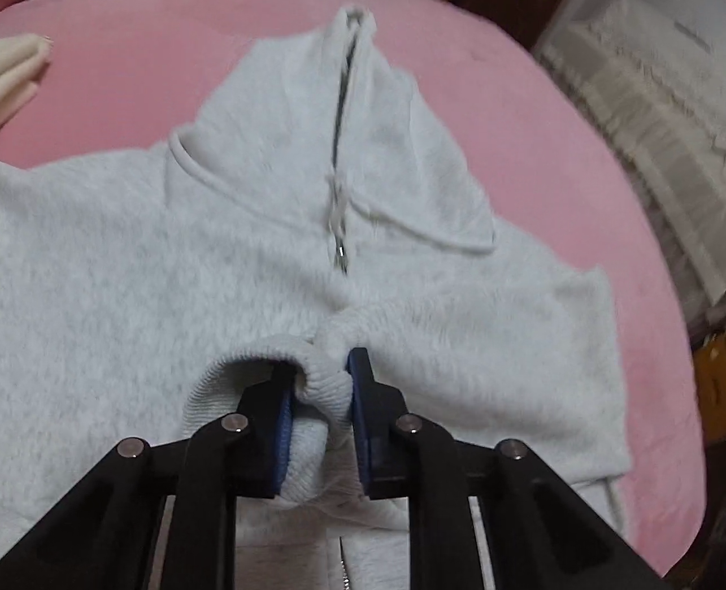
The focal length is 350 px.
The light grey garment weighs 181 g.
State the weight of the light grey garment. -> The light grey garment weighs 181 g.
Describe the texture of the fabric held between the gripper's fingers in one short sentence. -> The fabric has a ribbed texture with fine parallel lines.
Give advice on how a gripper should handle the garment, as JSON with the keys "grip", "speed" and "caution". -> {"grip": "gentle but firm pinch on a fold of fabric", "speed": "slow and smooth", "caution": "avoid snagging the zip or stretching the fabric"}
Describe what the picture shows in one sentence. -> A black two-fingered gripper pinches a fold of a light grey zip-up garment laid out on a pink surface.
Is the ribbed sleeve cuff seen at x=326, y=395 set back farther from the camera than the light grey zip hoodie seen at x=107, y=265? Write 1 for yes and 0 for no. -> 0
